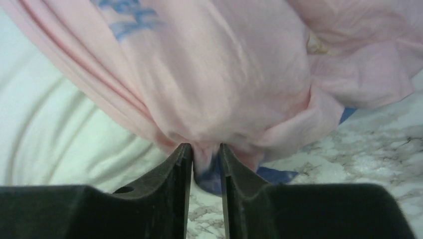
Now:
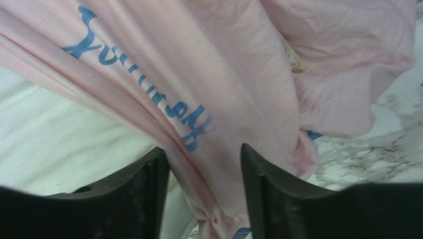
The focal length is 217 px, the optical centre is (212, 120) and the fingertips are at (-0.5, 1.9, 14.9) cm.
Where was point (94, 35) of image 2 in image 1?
out of view
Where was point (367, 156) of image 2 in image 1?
[403, 147]
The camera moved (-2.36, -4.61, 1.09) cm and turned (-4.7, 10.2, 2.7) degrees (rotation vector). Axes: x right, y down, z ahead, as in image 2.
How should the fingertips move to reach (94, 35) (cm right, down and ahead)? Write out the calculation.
Match in image 1: out of view, so can't triangulate
Depth: about 13.3 cm
Right of the camera = (x - centre x) * depth / focal length = (94 - 212) * 13.3 / 217 = -7.2 cm
Down from the camera = (y - centre y) * depth / focal length = (35 - 120) * 13.3 / 217 = -5.2 cm
From the fingertips = (right, down, depth) - fingertips = (-7.2, -5.2, 13.3) - (-0.5, 1.9, 14.9) = (-6.7, -7.1, -1.6) cm
Would closing now pinch that exact spot? no
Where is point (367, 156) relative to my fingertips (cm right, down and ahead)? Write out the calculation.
Match in image 1: (403, 147)
Lens distortion: small
With the camera's turn undone = (403, 147) rotated by (4.7, -10.2, -2.7) degrees = (343, 120)
Shift in y = 120 - 156 = -36 px
Pixels from centre = 120 - 120 = 0 px
Depth = (focal length * move down - pixels from centre * move ahead) / shift = (217 * (-4.61) - 0 * 1.09) / (-36) = (-1000.37 - 0) / (-36) = -1000.37 / (-36) = 27.8 cm
Right of the camera: about 20.2 cm
Down from the camera: about 4.6 cm
From the fingertips = (right, down, depth) - fingertips = (20.2, 4.6, 27.8) - (-0.5, 1.9, 14.9) = (20.7, 2.7, 12.9) cm
Would closing now pinch that exact spot? no
